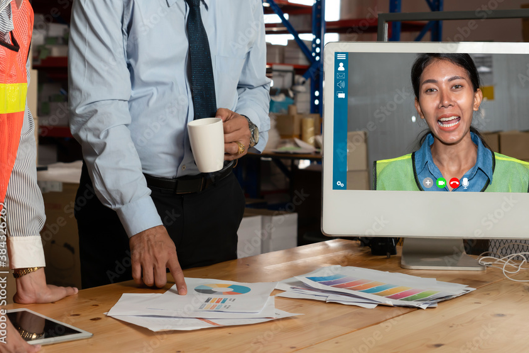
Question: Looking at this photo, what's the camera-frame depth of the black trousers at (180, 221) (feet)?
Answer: Roughly 7.0 feet

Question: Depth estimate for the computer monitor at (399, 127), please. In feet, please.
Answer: Roughly 6.5 feet

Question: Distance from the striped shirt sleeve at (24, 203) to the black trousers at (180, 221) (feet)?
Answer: Roughly 1.7 feet

